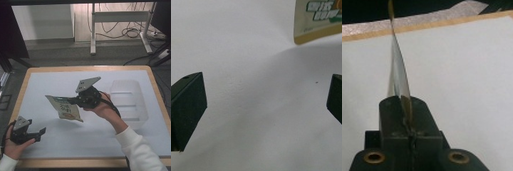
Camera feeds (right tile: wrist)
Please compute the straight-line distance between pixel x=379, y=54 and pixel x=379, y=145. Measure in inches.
roughly 12.2 in
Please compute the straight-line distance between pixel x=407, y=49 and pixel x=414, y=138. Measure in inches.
roughly 13.1 in
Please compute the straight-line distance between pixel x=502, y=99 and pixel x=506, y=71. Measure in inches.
roughly 2.4 in
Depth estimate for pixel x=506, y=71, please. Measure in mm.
Somewhere near 403 mm.
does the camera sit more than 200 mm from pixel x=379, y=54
Yes.
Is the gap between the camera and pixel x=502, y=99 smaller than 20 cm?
No.
